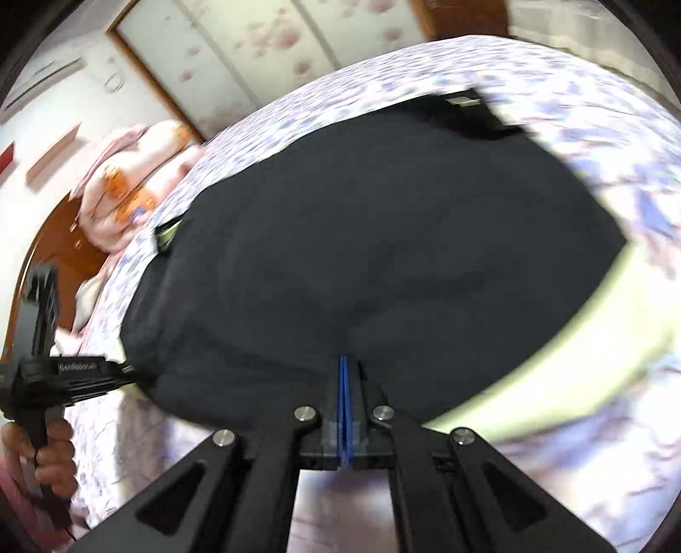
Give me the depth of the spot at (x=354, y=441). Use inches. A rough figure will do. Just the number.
3
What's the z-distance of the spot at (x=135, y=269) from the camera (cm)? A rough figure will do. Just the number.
50
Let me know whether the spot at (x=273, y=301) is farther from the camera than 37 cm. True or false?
false
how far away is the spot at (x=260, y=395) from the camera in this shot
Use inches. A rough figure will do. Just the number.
6
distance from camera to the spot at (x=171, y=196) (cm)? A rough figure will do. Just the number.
72
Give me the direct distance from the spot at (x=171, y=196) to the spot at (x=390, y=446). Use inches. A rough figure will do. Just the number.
38
